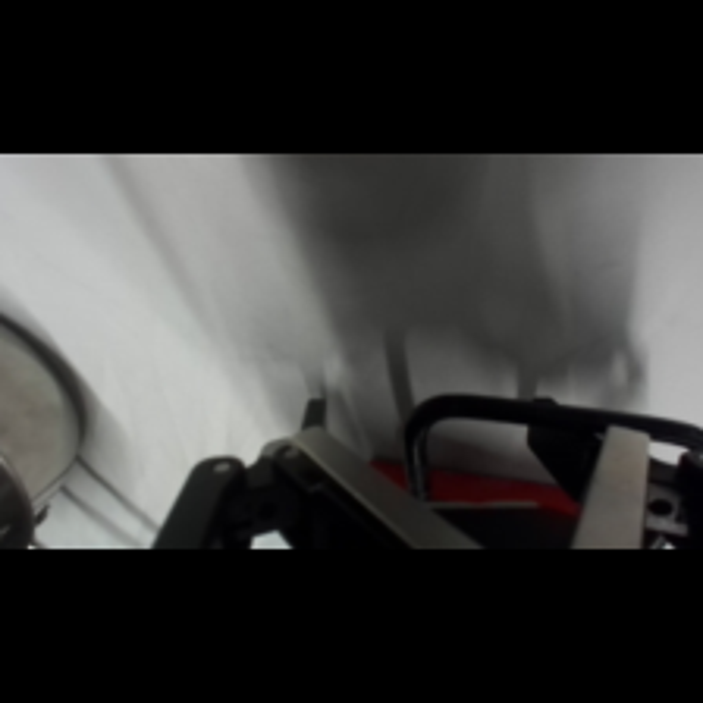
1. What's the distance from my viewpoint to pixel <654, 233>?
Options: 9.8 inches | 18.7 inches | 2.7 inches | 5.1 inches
5.1 inches
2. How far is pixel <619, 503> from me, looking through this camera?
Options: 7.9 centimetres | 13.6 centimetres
7.9 centimetres
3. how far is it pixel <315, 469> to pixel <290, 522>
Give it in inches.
0.8 inches
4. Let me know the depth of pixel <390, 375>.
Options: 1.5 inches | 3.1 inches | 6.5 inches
6.5 inches
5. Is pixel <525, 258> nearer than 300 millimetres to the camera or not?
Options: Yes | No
Yes
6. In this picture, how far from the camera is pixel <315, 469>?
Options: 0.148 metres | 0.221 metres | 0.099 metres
0.099 metres
